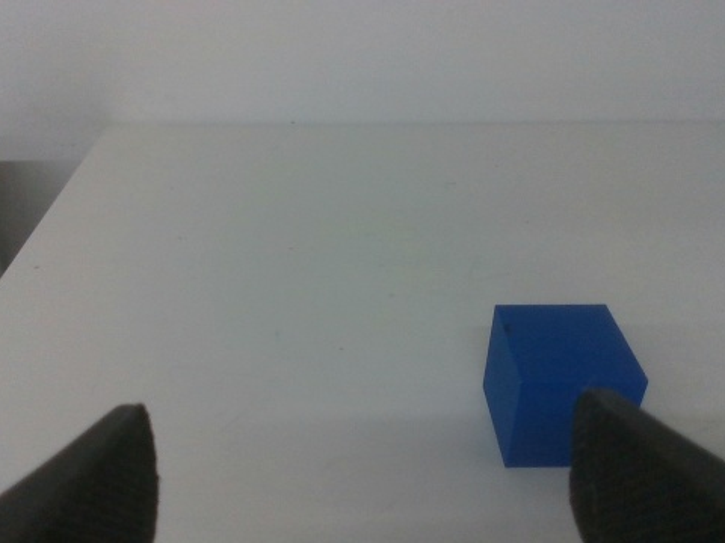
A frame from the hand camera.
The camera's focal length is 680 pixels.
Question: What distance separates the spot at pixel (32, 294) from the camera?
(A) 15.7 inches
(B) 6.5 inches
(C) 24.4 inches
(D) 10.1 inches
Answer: (A) 15.7 inches

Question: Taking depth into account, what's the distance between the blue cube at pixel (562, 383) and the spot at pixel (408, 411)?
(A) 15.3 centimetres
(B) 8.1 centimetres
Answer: (B) 8.1 centimetres

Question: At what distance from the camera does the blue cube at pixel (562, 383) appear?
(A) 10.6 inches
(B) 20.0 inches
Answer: (A) 10.6 inches

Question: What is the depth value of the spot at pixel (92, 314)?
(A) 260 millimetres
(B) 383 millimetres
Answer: (B) 383 millimetres

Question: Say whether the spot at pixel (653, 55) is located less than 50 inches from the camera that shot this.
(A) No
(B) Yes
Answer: (B) Yes

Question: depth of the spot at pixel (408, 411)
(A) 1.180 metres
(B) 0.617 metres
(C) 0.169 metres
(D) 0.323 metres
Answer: (D) 0.323 metres

